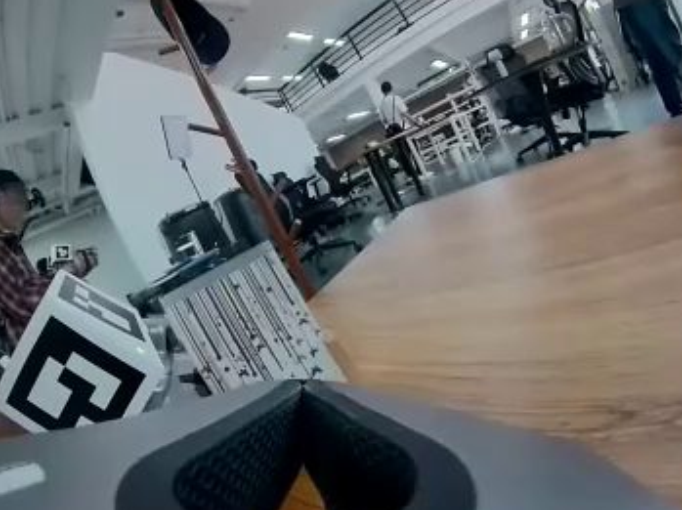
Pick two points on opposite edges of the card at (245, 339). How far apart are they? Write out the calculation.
Physical size ≈ 9.0 cm
Edges: (195, 367), (307, 306)
Apparent size = √((307 − 195)² + (367 − 306)²) = 128 px
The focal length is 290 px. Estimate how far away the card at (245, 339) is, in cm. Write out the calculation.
Depth = focal length × physical size ÷ apparent size = 290 × 9.0 ÷ 128 = 20.4 cm
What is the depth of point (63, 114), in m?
2.377
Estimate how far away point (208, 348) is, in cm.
18.7
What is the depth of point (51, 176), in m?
3.408
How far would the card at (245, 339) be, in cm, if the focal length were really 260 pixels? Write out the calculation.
Depth = focal length × physical size ÷ apparent size = 260 × 9.0 ÷ 128 = 18.3 cm
